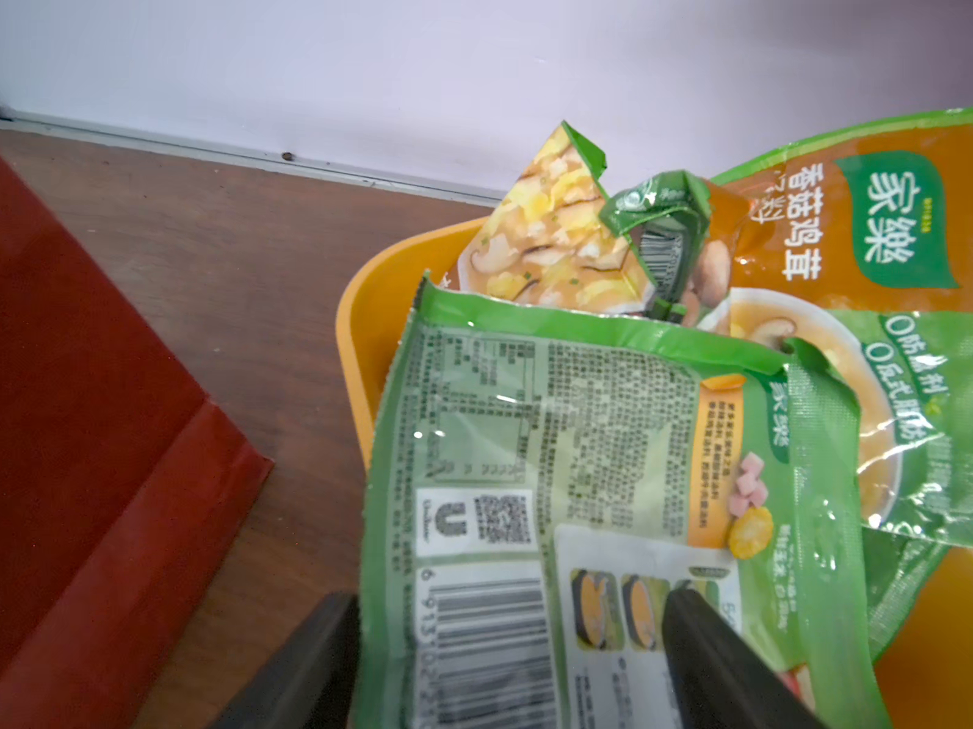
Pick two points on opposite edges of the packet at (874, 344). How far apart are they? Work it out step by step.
Actual size ≈ 13.1 cm
Edge pixels: (869, 525), (881, 121)
Size in the image = √((881 - 869)² + (525 - 121)²) = 404 px
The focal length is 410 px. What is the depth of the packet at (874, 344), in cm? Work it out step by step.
Depth = focal length × actual size / size in the image = 410 × 13.1 / 404 = 13.3 cm
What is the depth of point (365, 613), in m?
0.08
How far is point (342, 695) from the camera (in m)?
0.08
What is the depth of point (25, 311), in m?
0.09
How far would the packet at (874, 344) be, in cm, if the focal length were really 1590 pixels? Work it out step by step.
Depth = focal length × actual size / size in the image = 1590 × 13.1 / 404 = 51.6 cm
